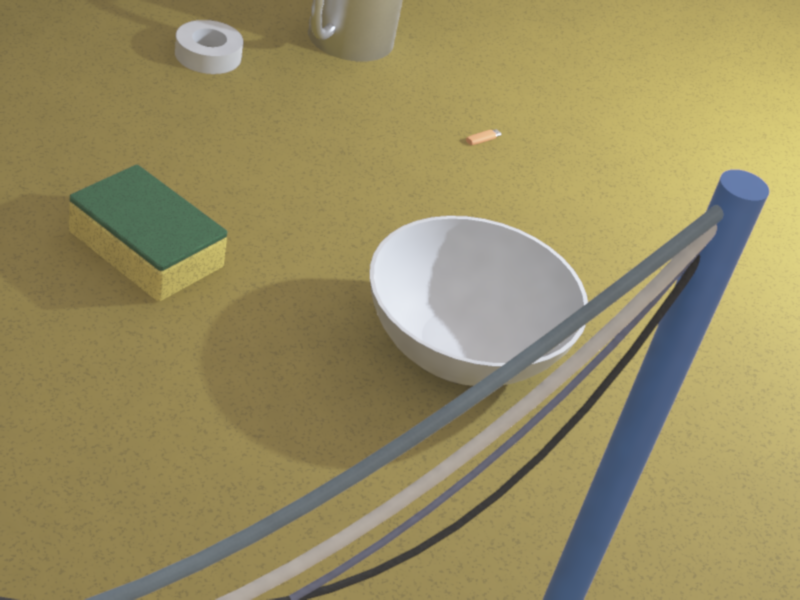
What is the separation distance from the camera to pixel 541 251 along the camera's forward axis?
1.004 meters

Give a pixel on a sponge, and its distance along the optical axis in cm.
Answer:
(147,231), 96.8 cm

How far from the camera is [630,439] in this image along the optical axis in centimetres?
55.4

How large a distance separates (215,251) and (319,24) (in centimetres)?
31.7

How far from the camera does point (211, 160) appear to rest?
110.5cm

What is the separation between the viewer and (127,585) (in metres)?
0.437

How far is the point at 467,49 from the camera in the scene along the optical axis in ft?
4.313

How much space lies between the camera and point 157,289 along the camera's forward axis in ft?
3.143

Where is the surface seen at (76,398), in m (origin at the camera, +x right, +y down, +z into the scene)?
(-0.217, 0.066, 0.884)

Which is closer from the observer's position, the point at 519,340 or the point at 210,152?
the point at 519,340

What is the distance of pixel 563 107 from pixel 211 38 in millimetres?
340

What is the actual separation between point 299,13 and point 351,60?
0.091m

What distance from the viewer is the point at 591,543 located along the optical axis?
600 mm

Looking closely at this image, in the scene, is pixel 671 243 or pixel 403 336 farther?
pixel 403 336

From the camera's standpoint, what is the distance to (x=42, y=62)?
3.830 ft

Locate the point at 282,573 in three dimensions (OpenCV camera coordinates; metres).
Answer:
(-0.043, 0.100, 0.482)

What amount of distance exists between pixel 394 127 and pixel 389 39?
0.122 metres

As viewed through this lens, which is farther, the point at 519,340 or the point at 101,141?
the point at 101,141
